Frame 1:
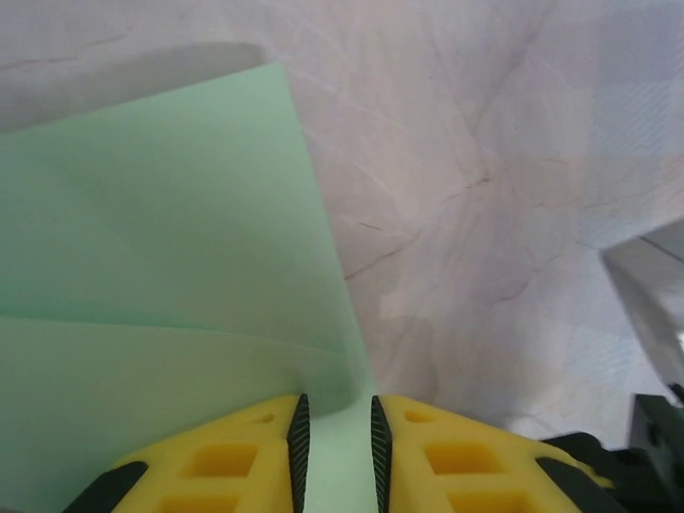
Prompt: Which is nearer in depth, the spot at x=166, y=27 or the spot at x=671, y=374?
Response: spot at x=166, y=27

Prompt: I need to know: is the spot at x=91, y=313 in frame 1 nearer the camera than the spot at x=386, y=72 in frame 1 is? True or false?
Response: True.

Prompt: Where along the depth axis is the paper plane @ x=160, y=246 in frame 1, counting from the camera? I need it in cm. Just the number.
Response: 7.0

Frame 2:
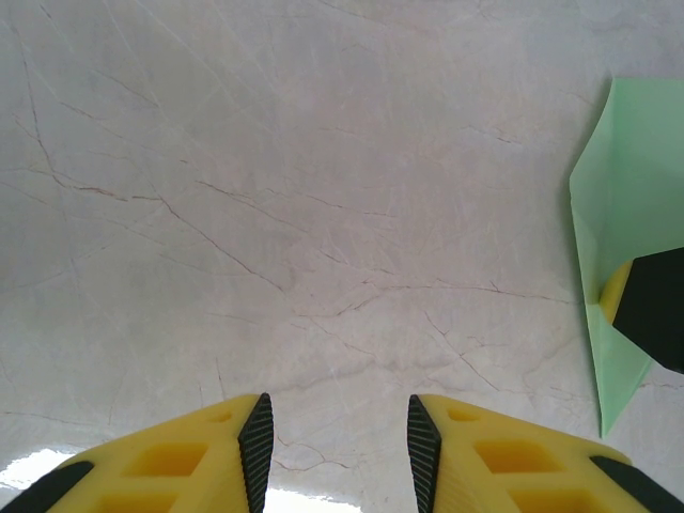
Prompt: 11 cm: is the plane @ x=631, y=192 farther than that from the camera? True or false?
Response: True.

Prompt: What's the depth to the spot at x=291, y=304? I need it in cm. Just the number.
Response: 17.8

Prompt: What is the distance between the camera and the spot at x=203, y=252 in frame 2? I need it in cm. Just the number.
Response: 16.6

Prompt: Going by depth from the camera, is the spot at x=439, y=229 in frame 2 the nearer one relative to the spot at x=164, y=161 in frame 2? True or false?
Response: False.

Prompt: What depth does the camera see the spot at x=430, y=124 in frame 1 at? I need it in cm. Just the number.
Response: 11.0

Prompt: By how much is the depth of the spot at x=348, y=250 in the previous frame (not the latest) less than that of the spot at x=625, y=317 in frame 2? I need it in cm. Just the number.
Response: 10.7

